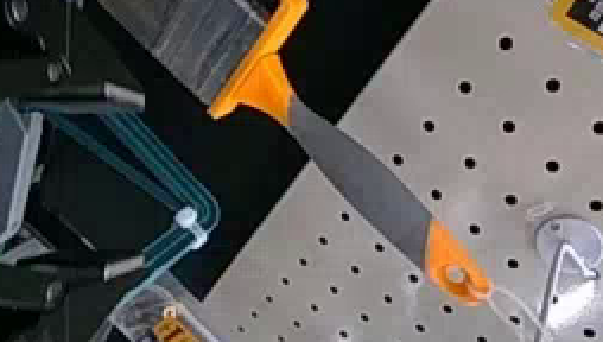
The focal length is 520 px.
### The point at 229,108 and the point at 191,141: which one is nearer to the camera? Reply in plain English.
The nearer one is the point at 229,108.

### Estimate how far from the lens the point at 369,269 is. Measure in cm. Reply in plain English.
The point at 369,269 sits about 33.4 cm away.

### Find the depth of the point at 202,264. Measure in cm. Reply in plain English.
About 50.0 cm from the camera.

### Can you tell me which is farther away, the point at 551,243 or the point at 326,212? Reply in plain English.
The point at 326,212, by depth.

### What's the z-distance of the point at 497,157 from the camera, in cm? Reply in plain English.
The camera is 25.5 cm from the point at 497,157.

